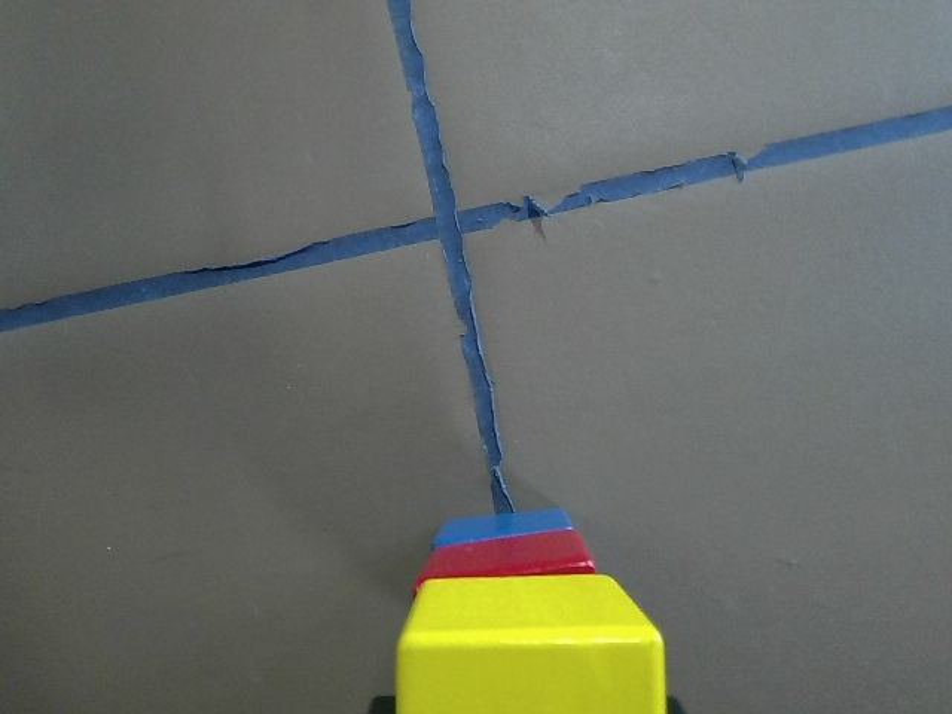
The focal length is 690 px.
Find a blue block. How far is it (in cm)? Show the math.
Pixel: (527, 524)
Opposite edges: (437, 535), (567, 516)
Size in pixels = sqrt((567 - 437)^2 + (535 - 516)^2) = 131 px
Actual size: about 4.9 cm
Distance from the camera = focal length * actual size / size in pixels = 690 * 4.9 / 131 = 25.8 cm
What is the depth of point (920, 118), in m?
0.29
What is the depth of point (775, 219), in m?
0.29
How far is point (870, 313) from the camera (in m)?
0.29
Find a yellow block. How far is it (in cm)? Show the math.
Pixel: (540, 643)
Opposite edges: (399, 644), (662, 644)
Size in pixels = 662 - 399 = 263 px
Actual size: about 5.2 cm
Distance from the camera = focal length * actual size / size in pixels = 690 * 5.2 / 263 = 13.6 cm
